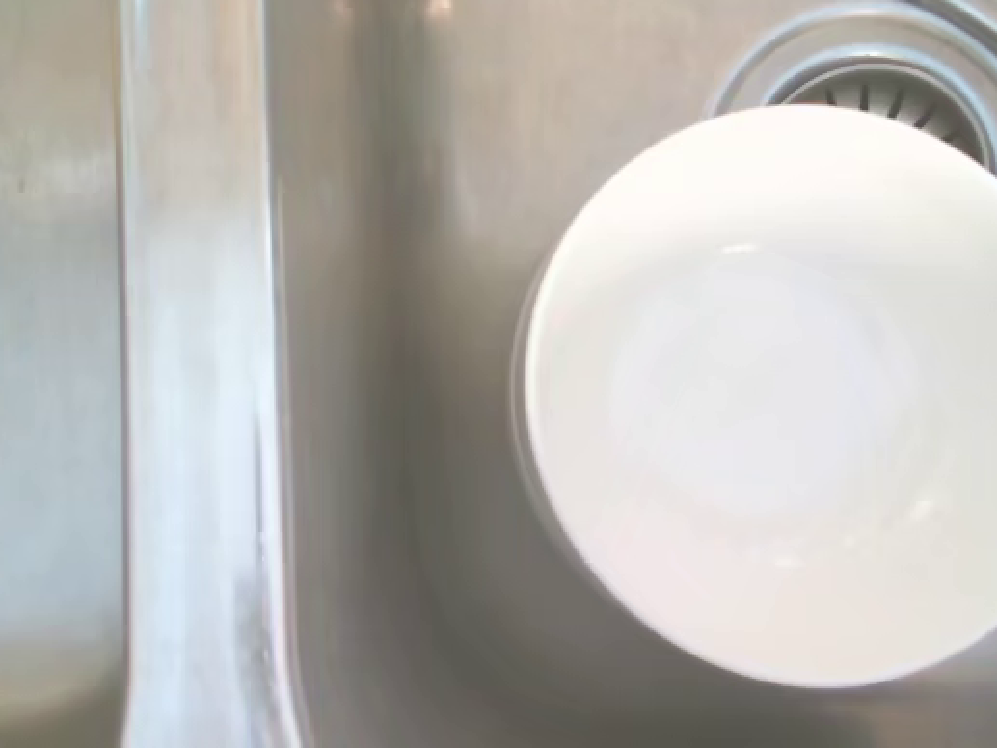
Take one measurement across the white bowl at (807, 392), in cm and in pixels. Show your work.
True span ≈ 15.6 cm
Opposite edges: (803, 106), (803, 685)
Apparent span = 685 − 106 = 579 px
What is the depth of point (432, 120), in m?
0.43
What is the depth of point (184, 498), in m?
0.21
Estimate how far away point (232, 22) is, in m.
0.22
